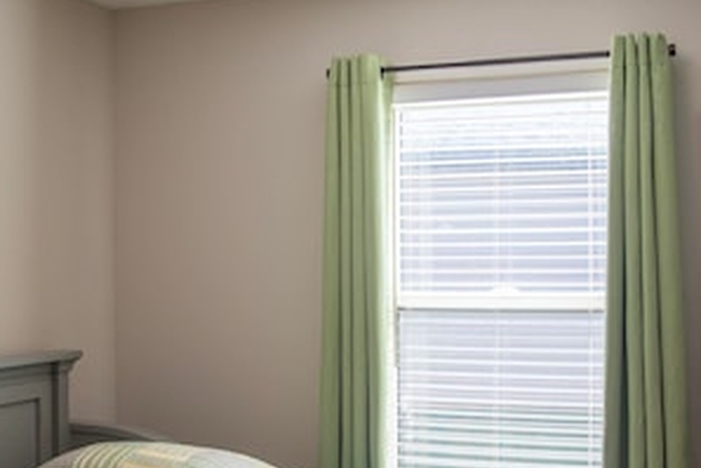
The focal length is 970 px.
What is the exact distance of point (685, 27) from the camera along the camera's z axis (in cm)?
327

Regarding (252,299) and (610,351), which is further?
(252,299)

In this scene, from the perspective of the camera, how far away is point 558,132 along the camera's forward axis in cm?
343

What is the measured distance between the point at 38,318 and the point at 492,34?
1.96m

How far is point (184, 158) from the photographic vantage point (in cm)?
389

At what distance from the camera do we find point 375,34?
3648mm

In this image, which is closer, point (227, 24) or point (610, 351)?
point (610, 351)

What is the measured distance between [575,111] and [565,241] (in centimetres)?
46

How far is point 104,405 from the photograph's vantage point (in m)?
3.91

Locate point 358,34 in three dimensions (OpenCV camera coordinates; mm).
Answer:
(31, -751, 3667)

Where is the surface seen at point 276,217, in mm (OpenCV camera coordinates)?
(-287, -62, 3741)

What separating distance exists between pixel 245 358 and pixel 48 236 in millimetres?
882

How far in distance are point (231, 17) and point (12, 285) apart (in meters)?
1.34

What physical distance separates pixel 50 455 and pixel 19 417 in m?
0.20

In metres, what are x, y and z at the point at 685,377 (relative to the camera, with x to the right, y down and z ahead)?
(1.09, 0.47, 3.14)

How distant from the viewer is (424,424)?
3562mm

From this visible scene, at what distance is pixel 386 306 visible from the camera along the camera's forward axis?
11.4 feet

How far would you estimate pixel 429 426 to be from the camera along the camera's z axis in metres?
3.56

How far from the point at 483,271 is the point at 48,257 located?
162cm

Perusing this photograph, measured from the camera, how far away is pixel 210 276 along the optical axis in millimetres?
3834
